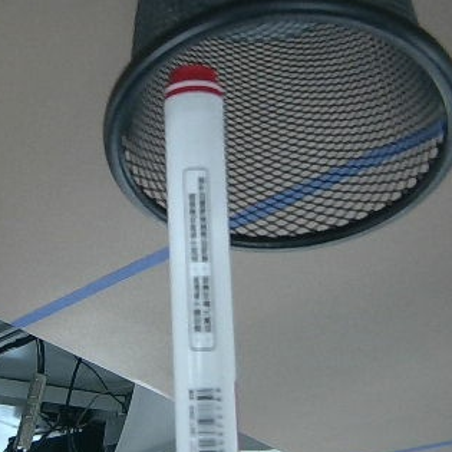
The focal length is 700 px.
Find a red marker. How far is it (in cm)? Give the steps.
Position in the image: (195, 292)
Endpoints: (170, 309), (232, 307)
Size in pixels = sqrt((232 - 170)^2 + (309 - 307)^2) = 62 px
Physical size: about 1.2 cm
Depth = focal length * physical size / size in pixels = 700 * 1.2 / 62 = 13.5 cm
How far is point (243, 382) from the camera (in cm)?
52.6
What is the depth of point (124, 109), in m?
0.161
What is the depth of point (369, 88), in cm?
20.0
